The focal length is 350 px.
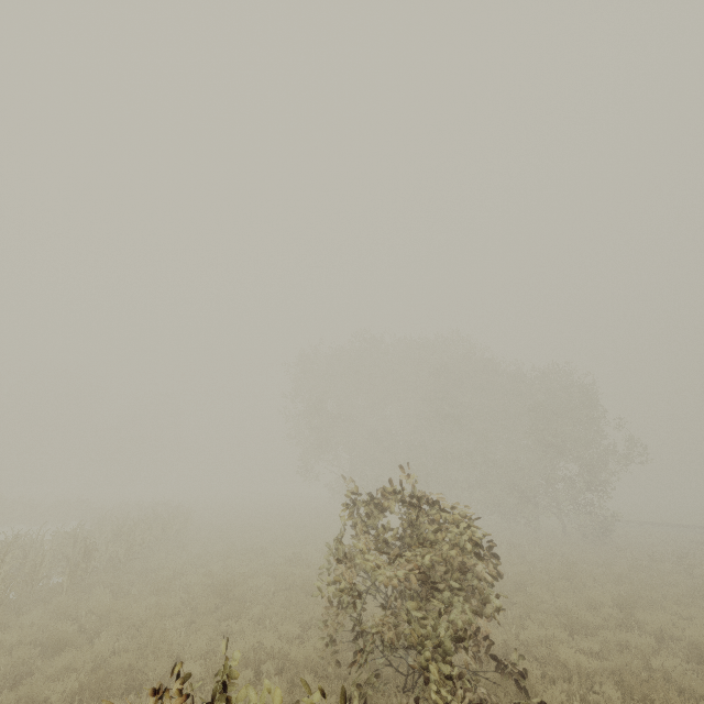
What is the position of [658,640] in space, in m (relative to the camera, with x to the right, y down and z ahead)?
(7.70, 7.26, 8.85)

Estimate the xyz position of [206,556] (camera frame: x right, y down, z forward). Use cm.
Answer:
(-673, 942, 1625)

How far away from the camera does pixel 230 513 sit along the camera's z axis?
3206 cm

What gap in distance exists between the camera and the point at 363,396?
1328 inches

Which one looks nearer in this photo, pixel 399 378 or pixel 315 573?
pixel 315 573

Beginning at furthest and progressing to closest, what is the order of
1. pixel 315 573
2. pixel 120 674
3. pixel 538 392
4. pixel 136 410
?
pixel 136 410 > pixel 538 392 > pixel 315 573 > pixel 120 674

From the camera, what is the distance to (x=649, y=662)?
7.28 metres

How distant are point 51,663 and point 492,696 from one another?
8.28 metres

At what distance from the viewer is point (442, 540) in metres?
6.25

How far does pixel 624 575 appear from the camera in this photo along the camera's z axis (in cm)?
1446

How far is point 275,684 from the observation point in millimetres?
5996

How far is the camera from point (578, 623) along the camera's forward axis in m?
9.02

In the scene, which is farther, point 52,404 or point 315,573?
point 52,404

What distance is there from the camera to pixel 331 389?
32656 mm

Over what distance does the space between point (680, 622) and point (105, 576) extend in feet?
53.9

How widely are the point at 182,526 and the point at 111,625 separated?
1105 centimetres

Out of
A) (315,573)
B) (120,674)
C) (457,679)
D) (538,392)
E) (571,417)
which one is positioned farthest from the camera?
(538,392)

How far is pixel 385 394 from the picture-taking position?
33.1 metres

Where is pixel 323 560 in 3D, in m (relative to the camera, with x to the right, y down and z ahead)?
(-1.22, 9.06, 15.30)

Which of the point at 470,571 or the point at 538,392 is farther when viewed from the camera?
the point at 538,392

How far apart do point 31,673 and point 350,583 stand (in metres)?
6.94

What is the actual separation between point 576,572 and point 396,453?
1842cm
